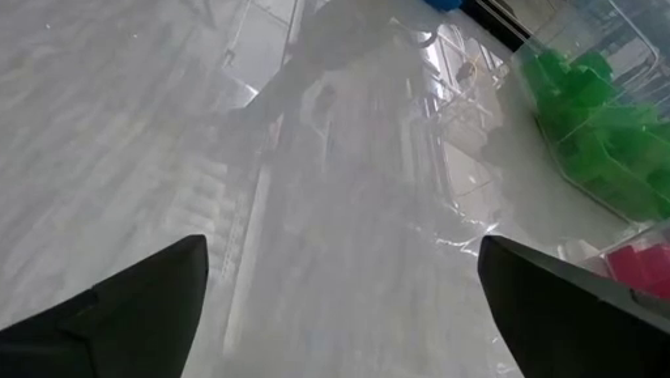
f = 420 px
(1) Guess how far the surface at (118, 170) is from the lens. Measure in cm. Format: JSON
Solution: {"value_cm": 14.0}
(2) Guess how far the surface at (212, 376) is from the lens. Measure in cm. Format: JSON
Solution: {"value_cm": 12.2}
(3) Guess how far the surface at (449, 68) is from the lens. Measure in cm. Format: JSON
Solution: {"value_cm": 40.1}
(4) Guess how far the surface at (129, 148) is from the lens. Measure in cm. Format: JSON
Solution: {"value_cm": 14.8}
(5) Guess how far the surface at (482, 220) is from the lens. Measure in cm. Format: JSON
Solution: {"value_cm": 27.5}
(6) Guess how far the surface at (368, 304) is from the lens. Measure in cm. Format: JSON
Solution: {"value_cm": 17.7}
